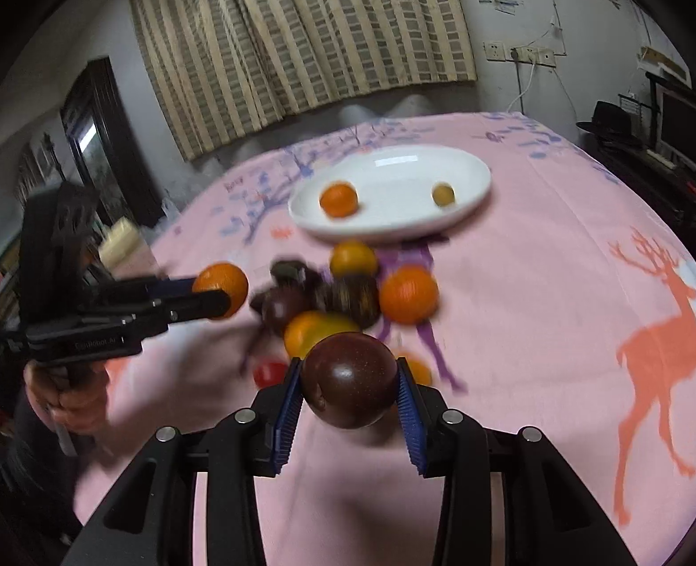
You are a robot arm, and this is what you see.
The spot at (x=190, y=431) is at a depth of 166 mm.
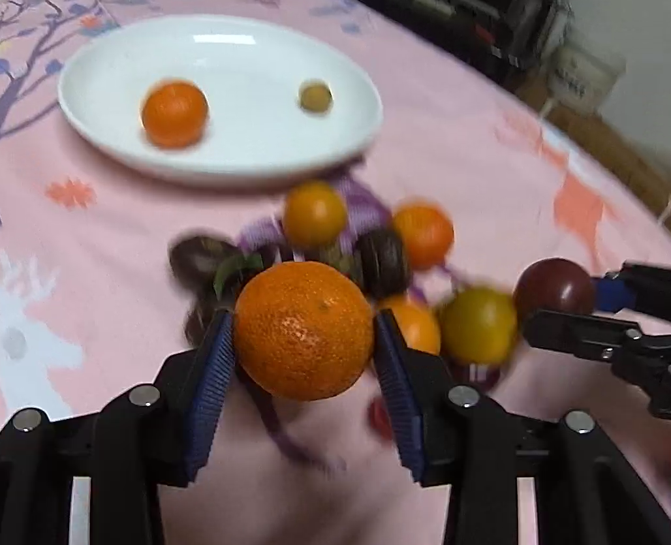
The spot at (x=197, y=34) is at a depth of 326 mm.
